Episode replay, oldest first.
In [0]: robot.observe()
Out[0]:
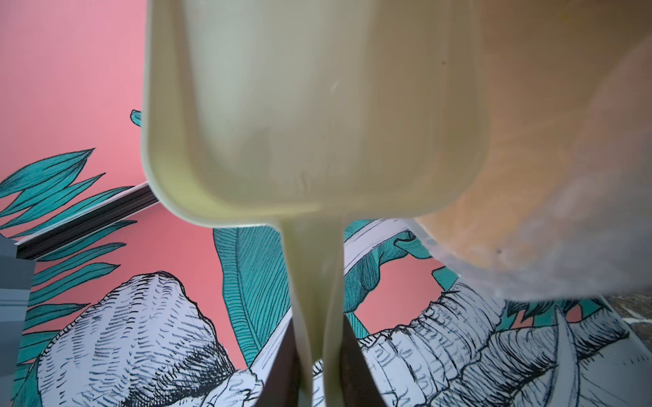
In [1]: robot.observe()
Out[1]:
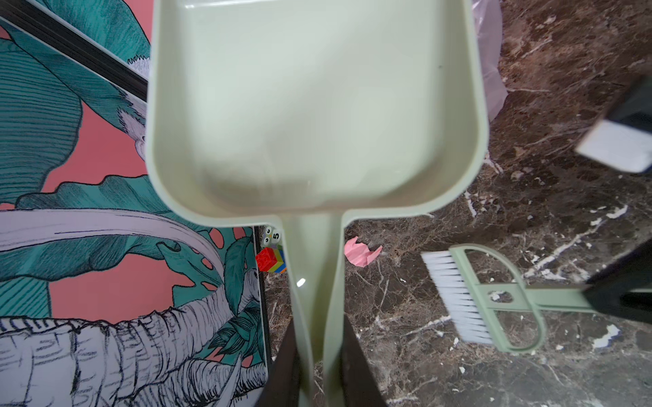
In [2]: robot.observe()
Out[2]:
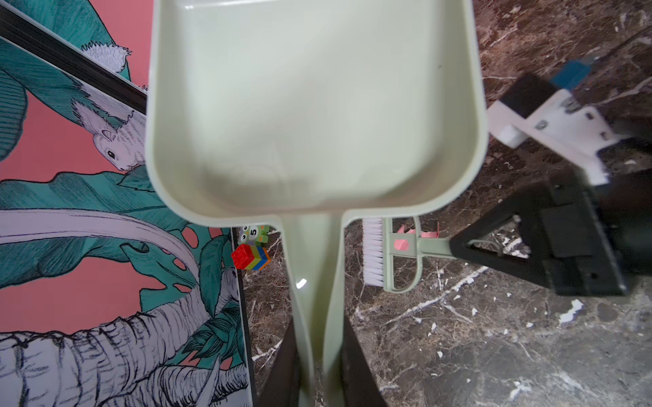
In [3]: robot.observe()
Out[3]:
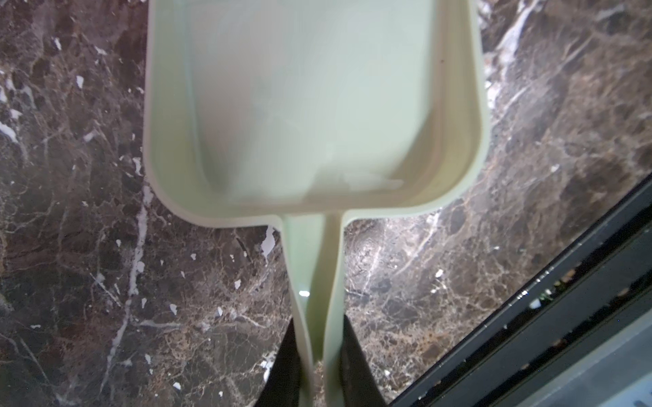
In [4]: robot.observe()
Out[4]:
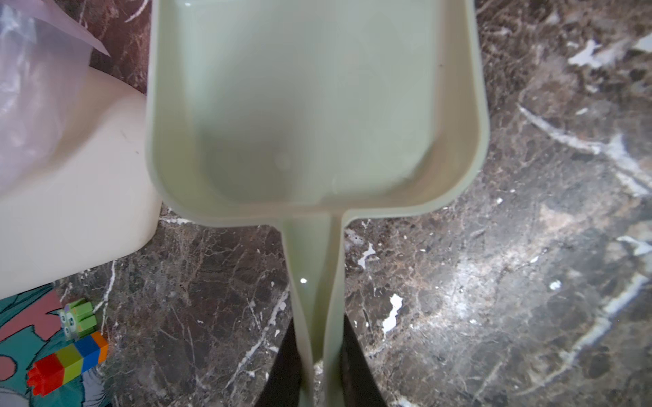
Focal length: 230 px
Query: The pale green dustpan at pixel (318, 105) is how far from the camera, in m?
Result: 0.106 m
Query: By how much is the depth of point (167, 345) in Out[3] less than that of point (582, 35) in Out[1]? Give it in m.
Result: 0.168 m
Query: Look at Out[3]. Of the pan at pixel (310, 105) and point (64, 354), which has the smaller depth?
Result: The pan at pixel (310, 105)
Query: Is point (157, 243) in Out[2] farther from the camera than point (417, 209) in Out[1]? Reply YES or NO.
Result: YES
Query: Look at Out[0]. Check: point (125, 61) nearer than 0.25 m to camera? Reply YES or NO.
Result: NO
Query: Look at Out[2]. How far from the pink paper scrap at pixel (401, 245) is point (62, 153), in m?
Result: 0.531 m
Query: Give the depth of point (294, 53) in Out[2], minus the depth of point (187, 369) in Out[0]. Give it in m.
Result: -0.280 m
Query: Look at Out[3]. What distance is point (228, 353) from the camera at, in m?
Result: 0.170 m
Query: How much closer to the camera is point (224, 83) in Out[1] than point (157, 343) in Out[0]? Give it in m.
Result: 0.303 m
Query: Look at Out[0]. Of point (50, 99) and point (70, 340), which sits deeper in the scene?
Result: Point (70, 340)
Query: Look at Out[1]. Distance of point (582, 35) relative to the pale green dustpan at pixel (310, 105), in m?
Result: 0.502 m
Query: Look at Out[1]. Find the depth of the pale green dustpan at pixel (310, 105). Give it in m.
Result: 0.104 m
